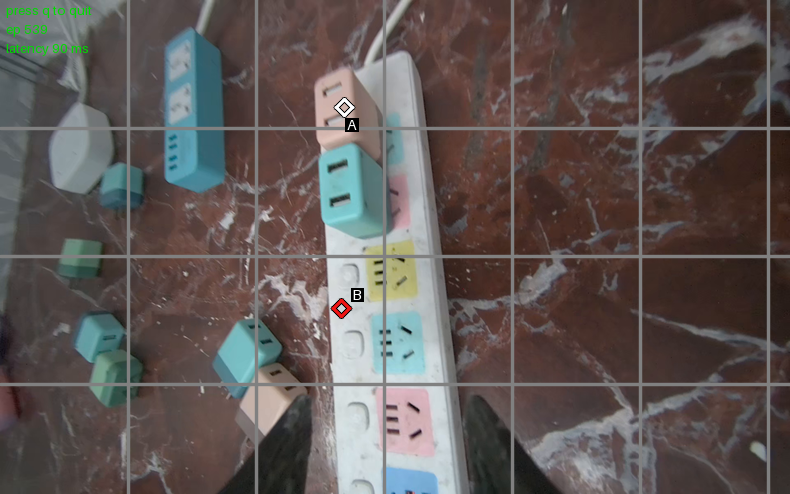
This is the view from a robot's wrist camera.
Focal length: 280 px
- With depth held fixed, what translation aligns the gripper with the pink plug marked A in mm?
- Left: 20 mm and up: 83 mm
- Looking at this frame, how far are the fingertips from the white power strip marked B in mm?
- Approximately 102 mm
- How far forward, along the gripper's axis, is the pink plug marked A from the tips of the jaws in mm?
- Approximately 107 mm
